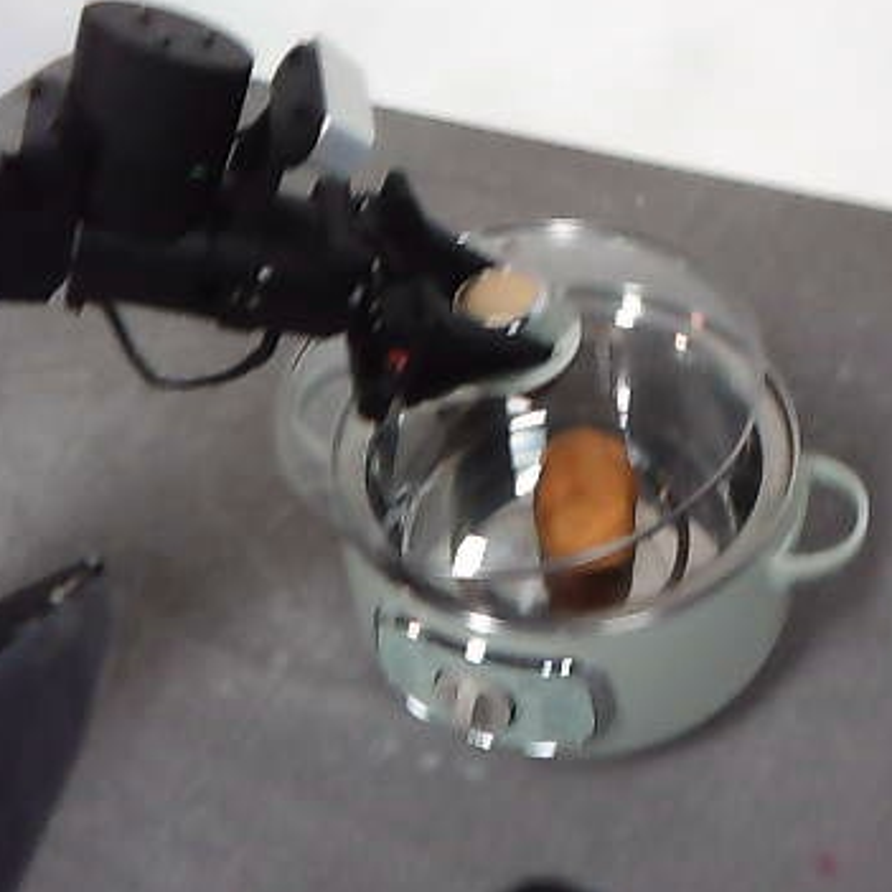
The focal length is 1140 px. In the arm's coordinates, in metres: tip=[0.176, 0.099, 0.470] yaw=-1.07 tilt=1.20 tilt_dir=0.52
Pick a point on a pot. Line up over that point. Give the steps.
Pot: at (537, 667)
Where the gripper would land: below the picture
Error right in the picture ≈ -0.008 m
Error up in the picture ≈ 0.206 m
Picture right, in the arm's axes = (cos(yaw), sin(yaw)) = (cos(-1.07), sin(-1.07)) = (0.480, -0.877)
Picture up, in the arm's axes = (-sin(yaw), cos(yaw)) = (0.877, 0.480)
Move = error right * picture right + error up * picture up = -0.008 * (0.480, -0.877) + 0.206 * (0.877, 0.480) = (0.177, 0.106) m
Goal = tip + move = (0.176, 0.099) + (0.177, 0.106) = (0.353, 0.205) m
Length of the move = sqrt(0.177^2 + 0.106^2) = 0.206 m
Lined up before moving (within 0.02 m)? 0.206 >= 0.02, so no
